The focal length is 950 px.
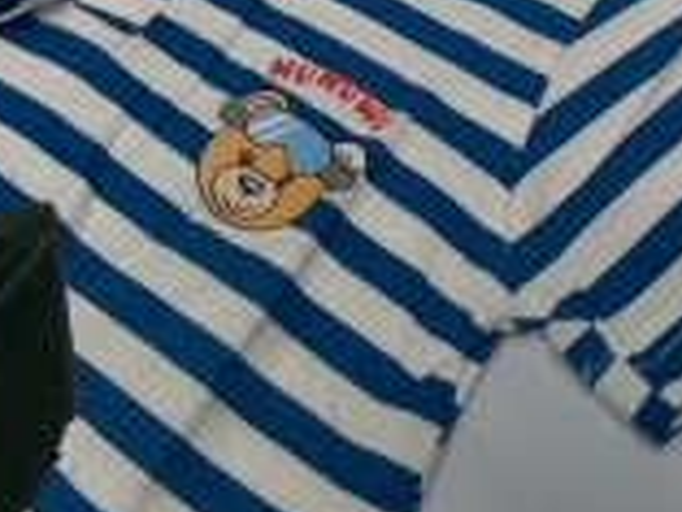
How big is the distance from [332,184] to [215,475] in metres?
0.07

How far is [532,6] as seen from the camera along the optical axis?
0.751 feet

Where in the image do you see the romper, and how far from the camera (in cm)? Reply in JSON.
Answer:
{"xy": [175, 141], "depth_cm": 22.7}

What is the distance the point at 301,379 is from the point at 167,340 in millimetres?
30

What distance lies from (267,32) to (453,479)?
0.399ft

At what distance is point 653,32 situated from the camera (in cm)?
22.3

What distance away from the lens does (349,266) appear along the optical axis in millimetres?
206

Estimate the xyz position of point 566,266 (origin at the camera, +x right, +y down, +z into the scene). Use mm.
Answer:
(48, 2, 198)

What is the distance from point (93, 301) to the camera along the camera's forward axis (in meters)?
0.21

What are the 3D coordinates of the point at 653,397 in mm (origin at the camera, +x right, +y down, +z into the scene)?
(61, 27, 180)

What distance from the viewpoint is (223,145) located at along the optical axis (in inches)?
8.86

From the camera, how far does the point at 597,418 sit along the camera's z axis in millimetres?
185

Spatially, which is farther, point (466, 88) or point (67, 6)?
point (67, 6)

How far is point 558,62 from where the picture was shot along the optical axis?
0.22 meters

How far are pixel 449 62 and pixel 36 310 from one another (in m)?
0.17

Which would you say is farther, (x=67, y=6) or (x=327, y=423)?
(x=67, y=6)

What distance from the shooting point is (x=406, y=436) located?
0.611 feet

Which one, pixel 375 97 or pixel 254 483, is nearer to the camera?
pixel 254 483
